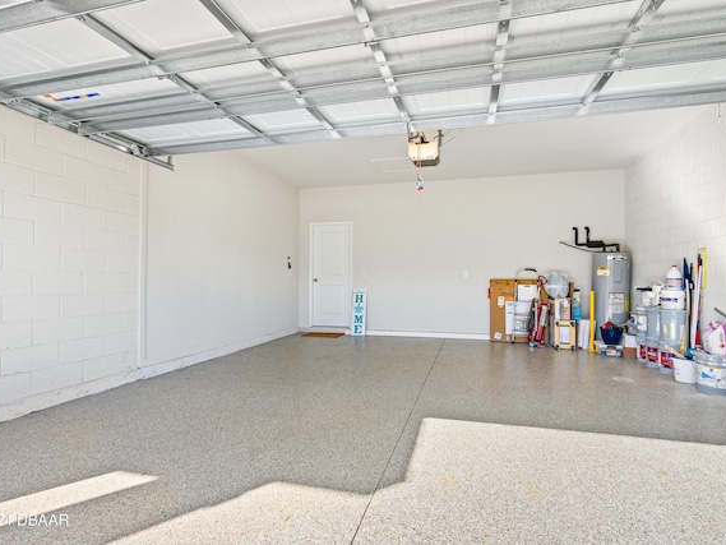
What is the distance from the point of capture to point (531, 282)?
641cm

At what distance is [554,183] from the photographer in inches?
256

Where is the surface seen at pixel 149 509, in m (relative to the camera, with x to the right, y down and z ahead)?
(-0.98, 1.09, 1.79)

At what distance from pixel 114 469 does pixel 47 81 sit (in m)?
2.43

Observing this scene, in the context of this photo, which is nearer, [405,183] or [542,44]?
[542,44]

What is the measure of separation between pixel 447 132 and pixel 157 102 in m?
3.16

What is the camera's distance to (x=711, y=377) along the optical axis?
11.5 ft

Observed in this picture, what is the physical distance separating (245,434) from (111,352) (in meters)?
2.09

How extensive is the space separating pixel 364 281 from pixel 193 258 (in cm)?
341

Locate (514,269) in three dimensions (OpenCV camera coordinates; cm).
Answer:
(270, -5, 668)

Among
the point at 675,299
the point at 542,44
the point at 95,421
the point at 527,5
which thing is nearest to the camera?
the point at 527,5

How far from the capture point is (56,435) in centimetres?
268

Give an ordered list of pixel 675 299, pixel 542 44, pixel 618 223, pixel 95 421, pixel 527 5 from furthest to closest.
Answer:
pixel 618 223, pixel 675 299, pixel 95 421, pixel 542 44, pixel 527 5

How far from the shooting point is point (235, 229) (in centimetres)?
567

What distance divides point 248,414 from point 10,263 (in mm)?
2157

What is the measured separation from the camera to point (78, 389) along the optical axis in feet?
11.6

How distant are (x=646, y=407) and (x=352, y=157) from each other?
4.58 meters

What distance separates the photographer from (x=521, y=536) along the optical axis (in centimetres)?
156

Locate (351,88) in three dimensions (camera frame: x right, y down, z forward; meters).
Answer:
(-0.07, -1.24, 2.56)

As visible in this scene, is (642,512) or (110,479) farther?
(110,479)

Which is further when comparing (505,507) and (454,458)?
(454,458)

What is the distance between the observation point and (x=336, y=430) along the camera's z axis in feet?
8.82

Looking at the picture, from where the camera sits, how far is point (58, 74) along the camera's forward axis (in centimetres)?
244
